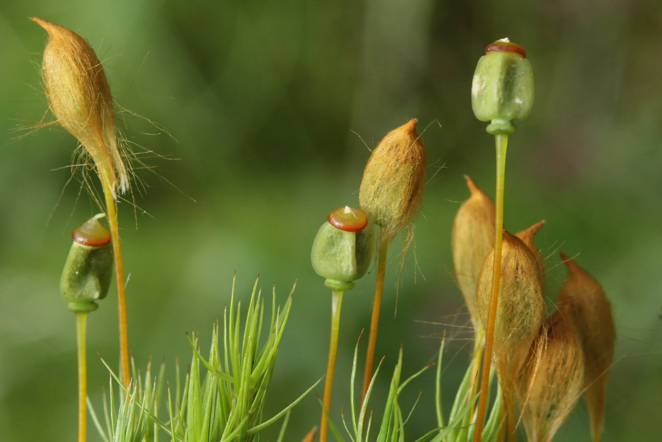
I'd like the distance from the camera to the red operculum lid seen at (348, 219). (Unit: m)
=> 0.039 m
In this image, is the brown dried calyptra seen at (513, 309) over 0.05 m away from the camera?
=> nope
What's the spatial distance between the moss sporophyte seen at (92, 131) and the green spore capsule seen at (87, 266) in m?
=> 0.007 m
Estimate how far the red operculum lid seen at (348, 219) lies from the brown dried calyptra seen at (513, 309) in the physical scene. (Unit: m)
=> 0.009 m
